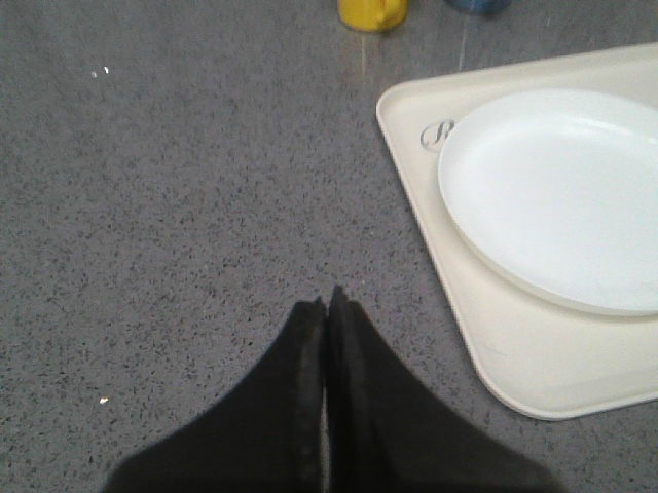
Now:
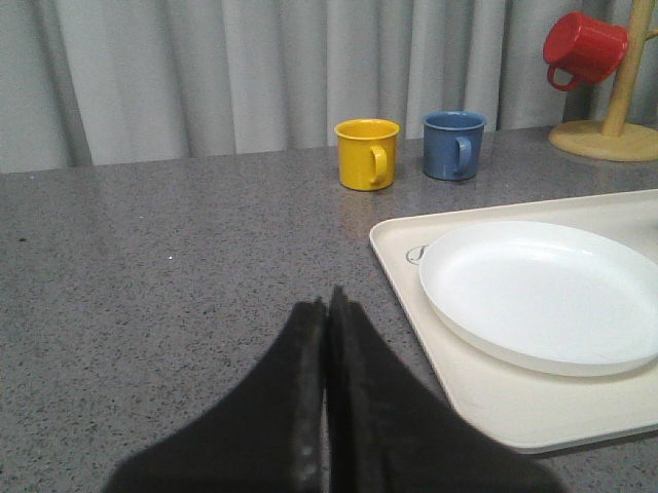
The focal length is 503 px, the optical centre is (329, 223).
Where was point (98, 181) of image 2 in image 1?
[36, 16]
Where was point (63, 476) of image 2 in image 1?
[36, 442]
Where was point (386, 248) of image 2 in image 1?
[395, 126]
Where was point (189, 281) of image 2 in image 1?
[160, 175]
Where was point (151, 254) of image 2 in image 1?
[111, 132]
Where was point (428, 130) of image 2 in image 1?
out of view
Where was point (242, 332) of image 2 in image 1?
[226, 249]
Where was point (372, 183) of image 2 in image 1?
[380, 21]
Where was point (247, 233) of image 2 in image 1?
[225, 101]
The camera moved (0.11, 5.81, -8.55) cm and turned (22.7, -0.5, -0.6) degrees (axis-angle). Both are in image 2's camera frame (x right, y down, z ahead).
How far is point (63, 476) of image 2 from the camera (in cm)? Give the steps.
Same point in image 1: (36, 442)
Lens distortion: small
Without the rotation = (36, 442) rotated by (-22.7, 0.5, 0.6) degrees = (-55, 741)
Disparity in y = 741 - 476 = 265 px
Pixels from centre = 741 - 223 = 518 px
Depth = (focal length · move down - pixels from centre · move ahead) / disparity = (503 · 5.81 - 518 · (-8.55)) / 265 = (2922.43 - (-4428.9)) / 265 = 7351.33 / 265 = 27.7 cm
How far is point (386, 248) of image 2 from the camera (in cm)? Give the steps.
Same point in image 1: (395, 126)
Lens distortion: small
Without the rotation = (395, 126) rotated by (-22.7, 0.5, 0.6) degrees = (400, 329)
Disparity in y = 329 - 248 = 81 px
Pixels from centre = 329 - 223 = 106 px
Depth = (focal length · move down - pixels from centre · move ahead) / disparity = (503 · 5.81 - 106 · (-8.55)) / 81 = (2922.43 - (-906.3)) / 81 = 3828.73 / 81 = 47.3 cm
